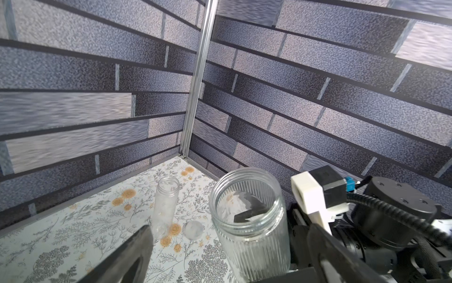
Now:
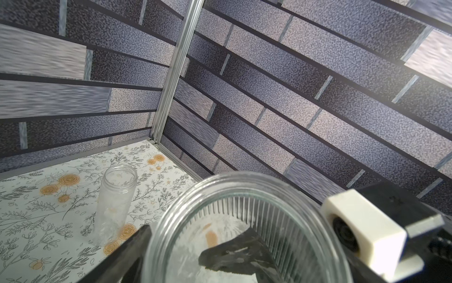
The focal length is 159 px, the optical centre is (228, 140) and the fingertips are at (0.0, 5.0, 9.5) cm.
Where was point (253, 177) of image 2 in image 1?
[253, 169]
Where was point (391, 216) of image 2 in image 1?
[318, 180]
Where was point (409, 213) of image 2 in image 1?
[329, 179]
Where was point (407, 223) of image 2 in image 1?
[325, 184]
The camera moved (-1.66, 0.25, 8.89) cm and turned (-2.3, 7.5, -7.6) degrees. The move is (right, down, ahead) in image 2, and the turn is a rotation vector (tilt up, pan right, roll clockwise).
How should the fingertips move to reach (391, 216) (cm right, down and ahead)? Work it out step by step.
Same point in image 1: (318, 180)
Lens distortion: small
Without the rotation = (318, 180) rotated by (2.3, -7.5, 7.6) degrees = (286, 181)
Shift in x = 286 − 391 = -105 px
Pixels from centre = 286 − 228 = 58 px
Depth = (focal length × move right − pixels from centre × move ahead) ÷ shift = (159 × (-1.66) − 58 × 8.89) ÷ (-105) = (-263.94 − 515.62) ÷ (-105) = -779.56 ÷ (-105) = 7.4 cm
Right of the camera ≈ 7.7 cm
Down from the camera ≈ 3.3 cm
From the fingertips = (right, down, depth) − fingertips = (7.7, 3.3, 7.4) − (0.0, 5.0, 9.5) = (7.7, -1.7, -2.1) cm
Between the fingers? no
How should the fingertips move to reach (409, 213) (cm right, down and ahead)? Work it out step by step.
Same point in image 1: (329, 179)
Lens distortion: small
Without the rotation = (329, 179) rotated by (2.3, -7.5, 7.6) degrees = (296, 181)
Shift in x = 296 − 409 = -113 px
Pixels from centre = 296 − 228 = 68 px
Depth = (focal length × move right − pixels from centre × move ahead) ÷ shift = (159 × (-1.66) − 68 × 8.89) ÷ (-113) = (-263.94 − 604.52) ÷ (-113) = -868.46 ÷ (-113) = 7.7 cm
Right of the camera ≈ 8.8 cm
Down from the camera ≈ 3.3 cm
From the fingertips = (right, down, depth) − fingertips = (8.8, 3.3, 7.7) − (0.0, 5.0, 9.5) = (8.8, -1.7, -1.8) cm
Between the fingers? no
